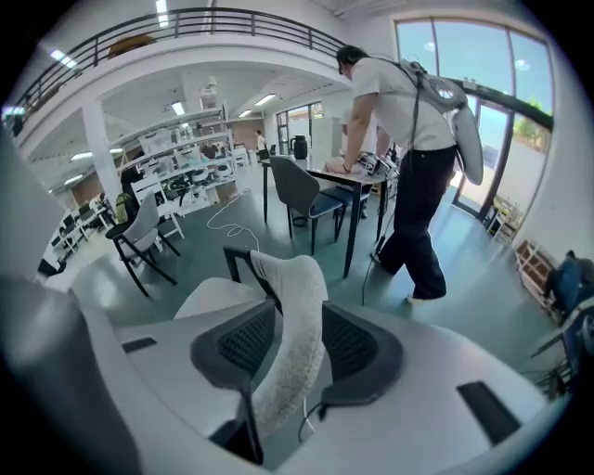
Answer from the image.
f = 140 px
The camera sees the spot at (297, 162) at a depth of 1.11 metres.
The spot at (374, 248) lies at roughly 1.33 metres from the camera.
The distance from the spot at (297, 162) to the spot at (316, 151) is 4.06 metres.
A straight line from the spot at (200, 186) to the spot at (225, 129) would be 1.06 metres long.
Between the spot at (316, 151) and the spot at (200, 186), the one closer to the camera is the spot at (200, 186).
The range from the camera to the spot at (374, 191) is 2.59 metres.
The estimated depth of the spot at (380, 264) from the camera is 1.16 metres.
The spot at (225, 129) lies at roughly 1.87 metres from the camera.
